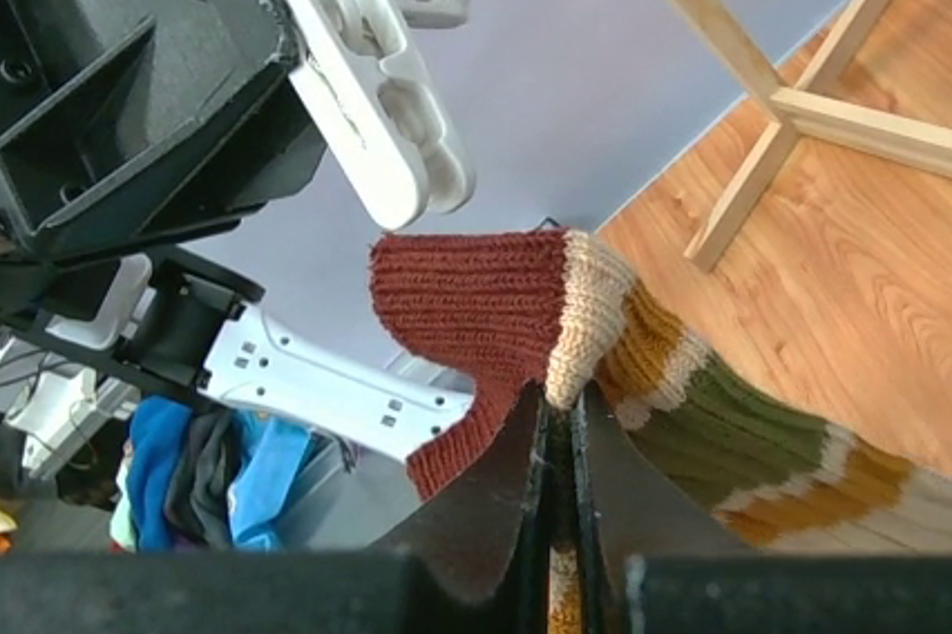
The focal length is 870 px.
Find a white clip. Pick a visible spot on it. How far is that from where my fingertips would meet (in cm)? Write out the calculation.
Where the fingertips would meet: pixel (564, 411), depth ~ 14.9 cm
White clip: pixel (360, 79), depth ~ 14.2 cm
Forward = object depth - fingertip depth = 14.2 - 14.9 = -0.7 cm
Right of the fingertips ~ -3.3 cm
Down from the fingertips ~ -5.5 cm
Straight-line distance = sqrt(forward**2 + right**2 + down**2) = sqrt((-0.7)**2 + (-3.3)**2 + (-5.5)**2) = 6.5 cm
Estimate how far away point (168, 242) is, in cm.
20.7
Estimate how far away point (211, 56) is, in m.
0.151
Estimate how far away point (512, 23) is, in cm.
66.8
